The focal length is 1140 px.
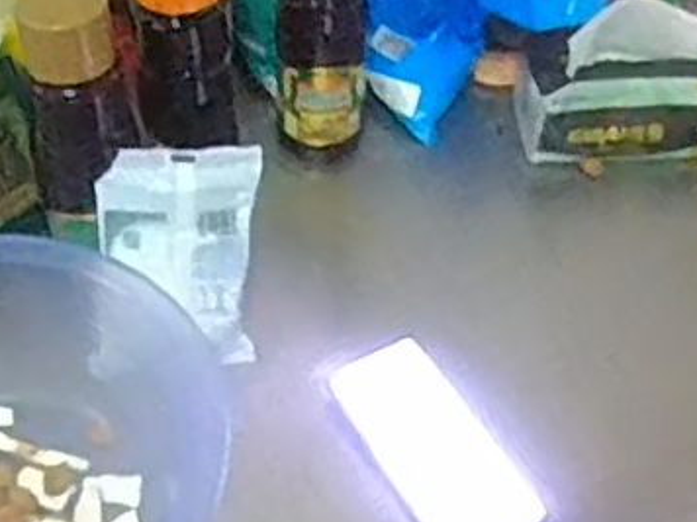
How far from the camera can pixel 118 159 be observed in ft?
2.350

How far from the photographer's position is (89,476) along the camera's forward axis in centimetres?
69.2

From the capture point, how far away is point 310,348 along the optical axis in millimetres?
980

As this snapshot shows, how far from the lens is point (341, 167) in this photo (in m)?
0.959

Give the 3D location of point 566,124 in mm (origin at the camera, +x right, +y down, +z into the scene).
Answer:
(171, -108, 892)

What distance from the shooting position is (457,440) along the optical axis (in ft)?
2.421

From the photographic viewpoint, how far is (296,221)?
957 millimetres

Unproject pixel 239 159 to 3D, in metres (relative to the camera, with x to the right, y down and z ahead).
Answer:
(-0.071, -0.067, 0.739)

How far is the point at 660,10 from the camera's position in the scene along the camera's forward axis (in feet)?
2.862

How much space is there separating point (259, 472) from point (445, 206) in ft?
1.104

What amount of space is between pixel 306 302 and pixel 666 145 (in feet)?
1.060

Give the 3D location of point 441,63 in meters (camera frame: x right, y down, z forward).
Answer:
(0.075, -0.162, 0.922)

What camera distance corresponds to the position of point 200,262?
753 millimetres

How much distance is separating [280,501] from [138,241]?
19.2cm

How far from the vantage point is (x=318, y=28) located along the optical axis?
2.696ft
